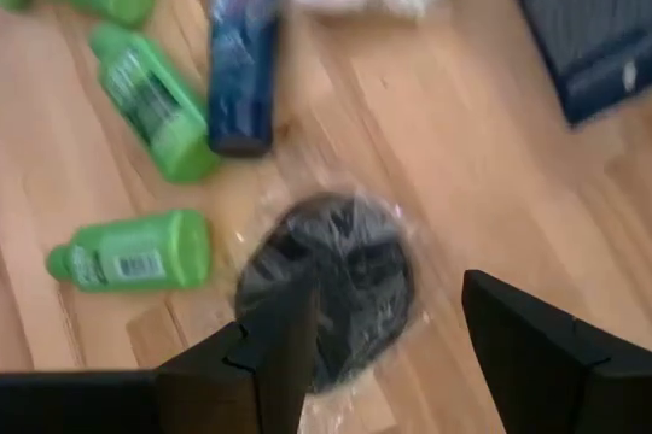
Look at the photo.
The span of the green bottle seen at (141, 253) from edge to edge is 34 mm.
